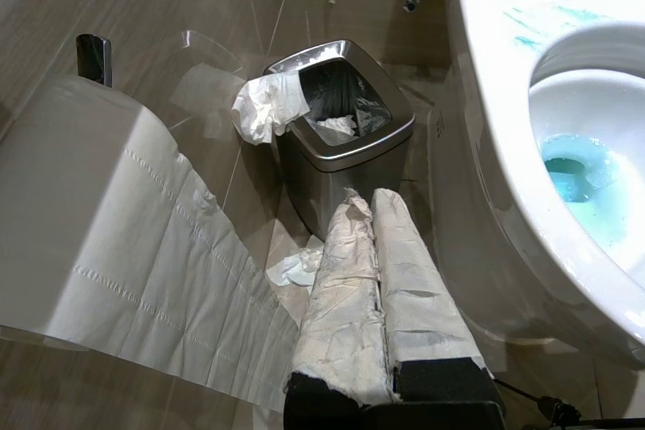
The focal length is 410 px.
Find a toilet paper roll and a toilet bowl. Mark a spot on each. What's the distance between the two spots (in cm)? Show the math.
Toilet paper roll: pixel (91, 257), depth ≈ 16.0 cm
Toilet bowl: pixel (579, 115), depth ≈ 57.1 cm
Offset in the image plane ≈ 48.1 cm
Depth offset = 57.1 − 16.0 = 41.1 cm
Straight-line distance = √(offset in the image plane² + depth offset²) = √(48.1² + 41.1²) = 63.3 cm
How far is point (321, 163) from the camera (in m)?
0.560
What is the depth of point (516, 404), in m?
0.658
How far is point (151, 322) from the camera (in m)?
0.202
